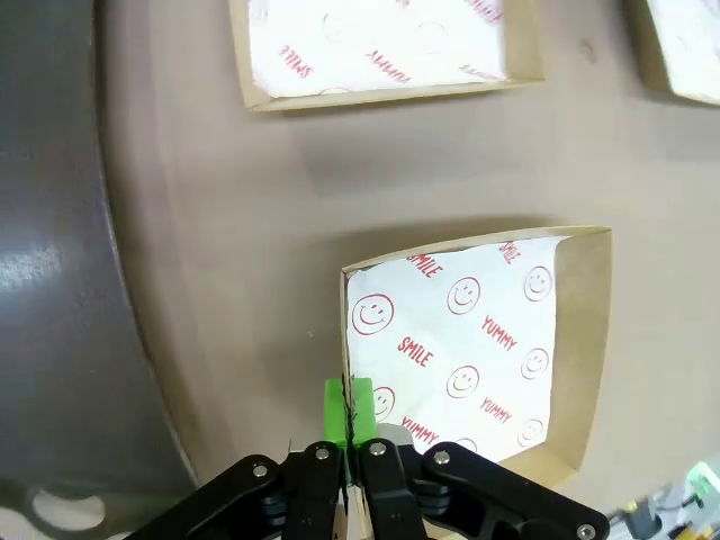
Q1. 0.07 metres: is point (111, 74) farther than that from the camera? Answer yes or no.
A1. Yes

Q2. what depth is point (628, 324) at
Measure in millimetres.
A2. Around 219 millimetres

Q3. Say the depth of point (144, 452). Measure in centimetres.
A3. Around 21.4 centimetres

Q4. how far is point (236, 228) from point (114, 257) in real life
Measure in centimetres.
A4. Around 7.0 centimetres

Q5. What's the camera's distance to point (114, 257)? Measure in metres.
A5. Around 0.186 metres

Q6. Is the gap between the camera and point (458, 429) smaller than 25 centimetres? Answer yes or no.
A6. Yes

